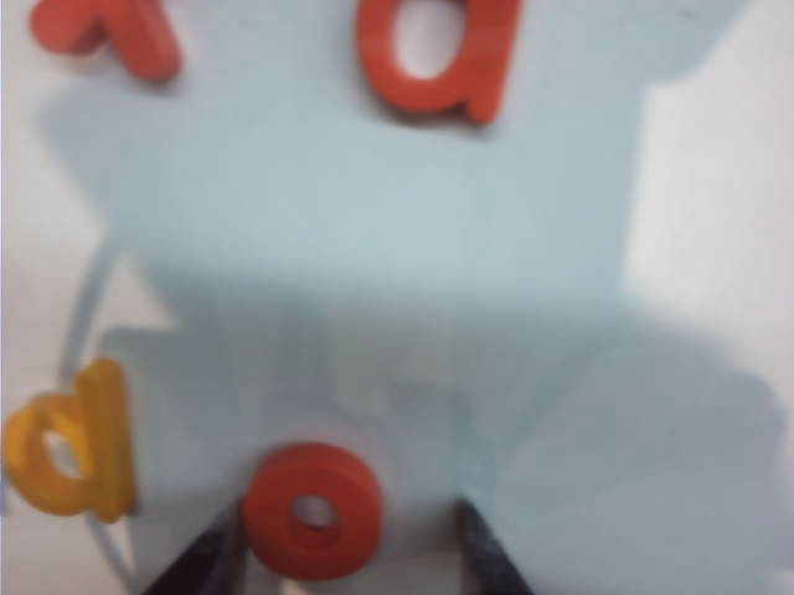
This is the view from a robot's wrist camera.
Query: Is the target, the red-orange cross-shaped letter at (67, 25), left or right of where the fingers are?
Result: Easy: left.
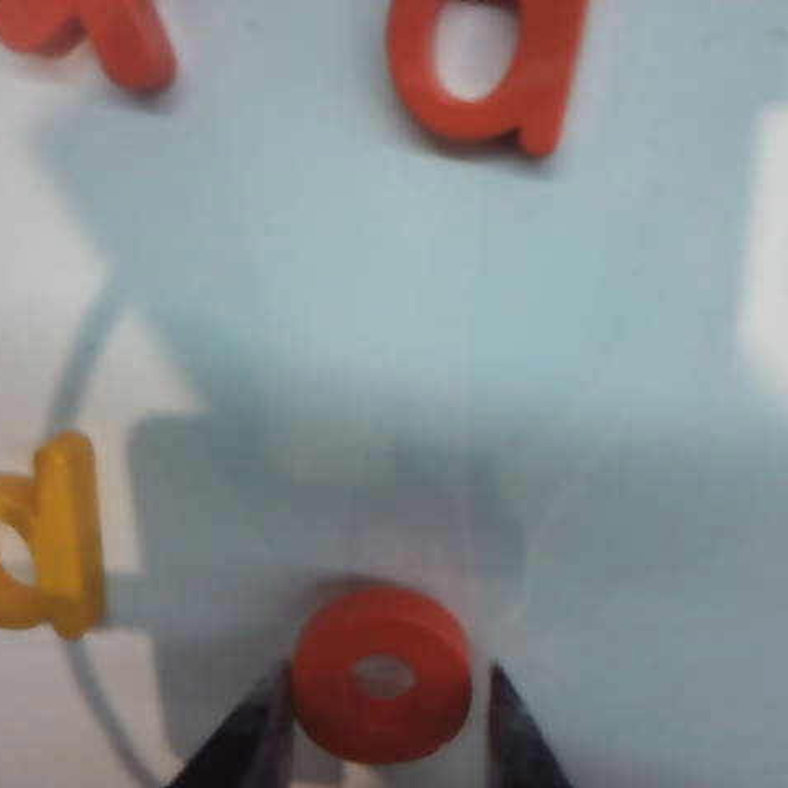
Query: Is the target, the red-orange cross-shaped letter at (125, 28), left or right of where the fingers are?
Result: Easy: left.
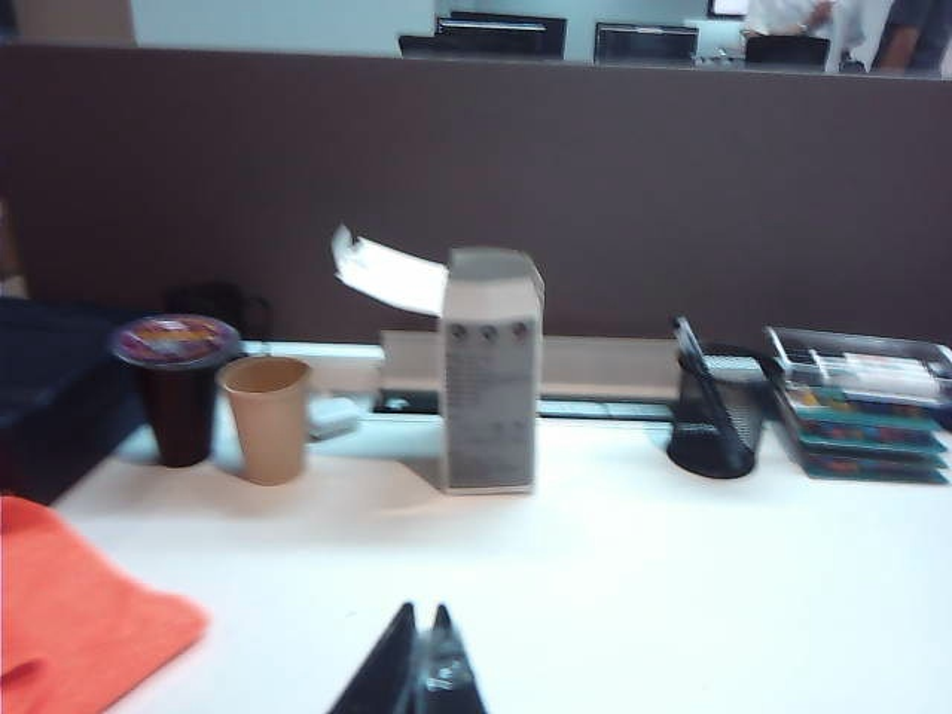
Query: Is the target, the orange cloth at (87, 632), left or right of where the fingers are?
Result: Easy: left.
